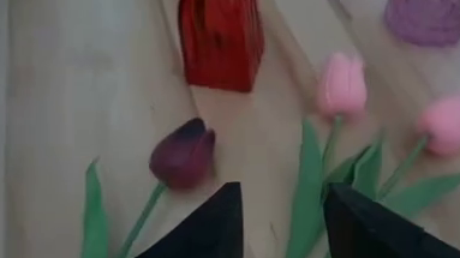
With y measured downward from the top of the image, whose center has the lower y number, the pink tulip at 341,95 or the leaf at 94,256?
The pink tulip
To set a cup at the far right of the pair in the image, next to which object should it go, the pink tulip at 341,95 or the leaf at 94,256?
The pink tulip
Rotate the picture so its left edge becomes the top. Is the pink tulip at 341,95 now below or above the leaf at 94,256?
Below
